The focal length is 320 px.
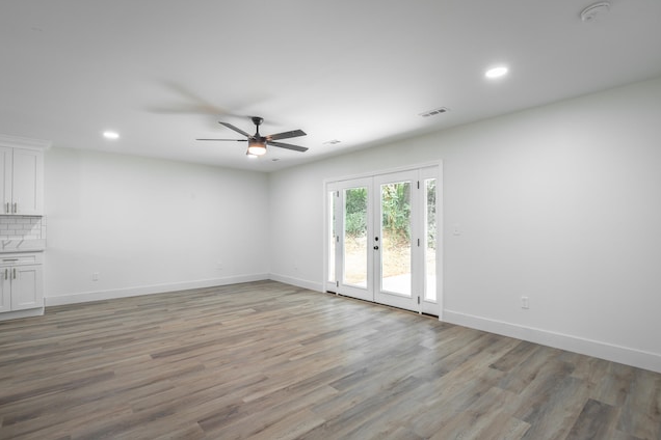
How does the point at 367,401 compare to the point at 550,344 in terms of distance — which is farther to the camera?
the point at 550,344

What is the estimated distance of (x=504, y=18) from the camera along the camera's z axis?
6.96 feet

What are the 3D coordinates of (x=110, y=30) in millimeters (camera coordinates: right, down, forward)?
(-1540, -1329, 2230)

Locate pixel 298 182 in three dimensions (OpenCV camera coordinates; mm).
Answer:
(-707, -847, 7108)

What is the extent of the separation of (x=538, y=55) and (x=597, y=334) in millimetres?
2788

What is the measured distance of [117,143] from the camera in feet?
17.2

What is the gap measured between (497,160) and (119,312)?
5.86 meters

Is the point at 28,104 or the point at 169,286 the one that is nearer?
the point at 28,104

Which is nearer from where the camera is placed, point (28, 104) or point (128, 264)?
point (28, 104)

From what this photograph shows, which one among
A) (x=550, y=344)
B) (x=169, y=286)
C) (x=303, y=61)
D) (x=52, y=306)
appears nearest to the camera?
(x=303, y=61)

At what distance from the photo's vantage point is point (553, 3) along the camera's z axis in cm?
198

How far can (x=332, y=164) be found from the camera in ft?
20.7

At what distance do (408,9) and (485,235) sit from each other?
9.74 feet

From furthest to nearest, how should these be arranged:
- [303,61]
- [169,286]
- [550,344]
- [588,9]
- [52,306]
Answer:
[169,286]
[52,306]
[550,344]
[303,61]
[588,9]

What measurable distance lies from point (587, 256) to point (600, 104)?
157 cm

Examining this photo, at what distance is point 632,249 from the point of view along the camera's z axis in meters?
3.06

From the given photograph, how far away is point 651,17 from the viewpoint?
6.87ft

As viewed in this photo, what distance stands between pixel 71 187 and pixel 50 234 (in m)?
0.85

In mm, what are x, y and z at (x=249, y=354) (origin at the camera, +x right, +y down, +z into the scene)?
(-845, 1411, 3344)

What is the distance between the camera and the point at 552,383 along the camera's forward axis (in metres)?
2.73

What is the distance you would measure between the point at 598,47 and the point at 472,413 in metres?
2.92

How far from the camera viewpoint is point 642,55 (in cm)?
257

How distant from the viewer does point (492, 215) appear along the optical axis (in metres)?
4.04
